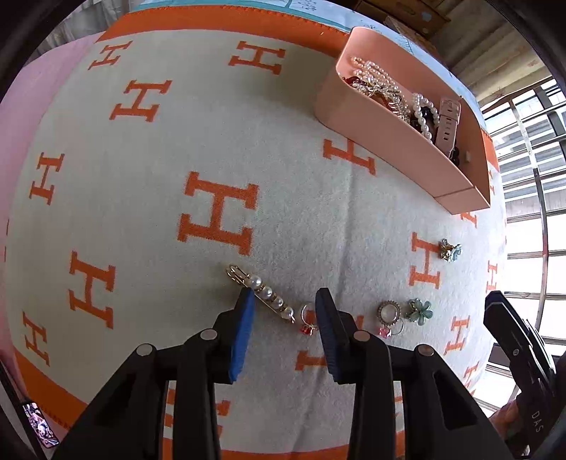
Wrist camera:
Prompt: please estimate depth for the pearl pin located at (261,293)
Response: About 12.5 centimeters from the camera.

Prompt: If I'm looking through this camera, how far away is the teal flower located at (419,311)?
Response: The camera is 14.1 centimeters from the teal flower located at (419,311).

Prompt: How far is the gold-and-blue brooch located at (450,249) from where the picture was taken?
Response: Roughly 15.7 centimeters from the viewpoint.

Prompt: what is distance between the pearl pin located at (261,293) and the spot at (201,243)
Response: Roughly 4.6 centimeters.

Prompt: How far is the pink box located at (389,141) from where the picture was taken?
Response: About 13.2 centimeters from the camera.

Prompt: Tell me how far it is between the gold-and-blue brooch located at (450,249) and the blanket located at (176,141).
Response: The distance is about 24.1 centimeters.

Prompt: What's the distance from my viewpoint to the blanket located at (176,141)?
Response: Maybe 12.2 centimeters.

